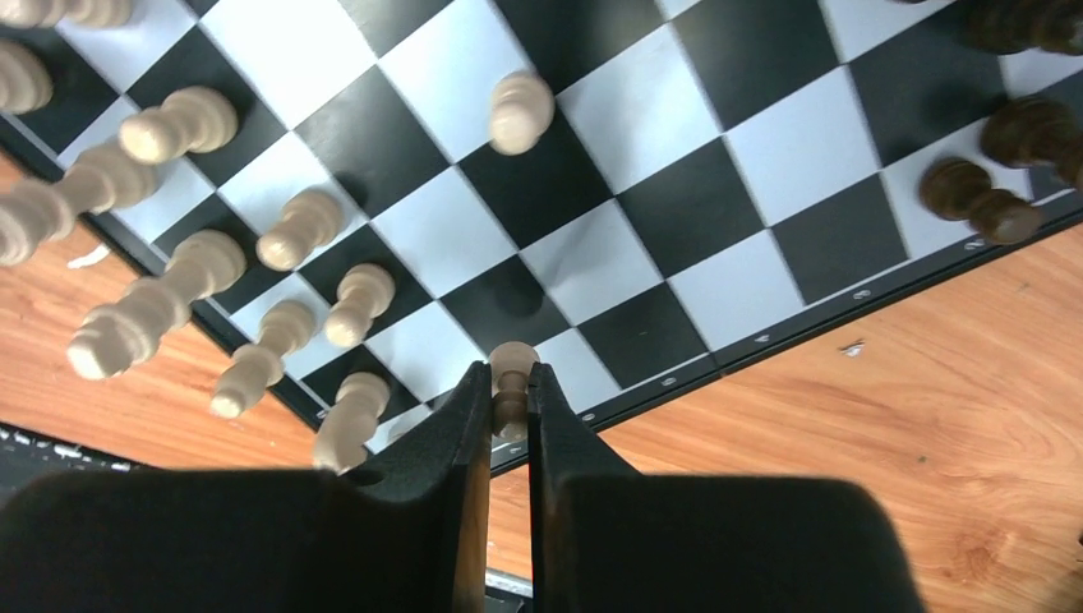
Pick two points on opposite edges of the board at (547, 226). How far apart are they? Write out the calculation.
Actual span: about 28.5 cm
Opposite edges: (92, 226), (1069, 226)
Span in the image = 1069 - 92 = 977 px
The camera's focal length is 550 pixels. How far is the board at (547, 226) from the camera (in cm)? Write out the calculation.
Distance = focal length * actual span / span in the image = 550 * 28.5 / 977 = 16.0 cm
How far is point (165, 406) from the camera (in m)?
0.23
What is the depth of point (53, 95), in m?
0.15
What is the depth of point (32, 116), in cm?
14.9
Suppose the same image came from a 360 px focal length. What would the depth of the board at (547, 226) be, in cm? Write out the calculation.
Distance = focal length * actual span / span in the image = 360 * 28.5 / 977 = 10.5 cm
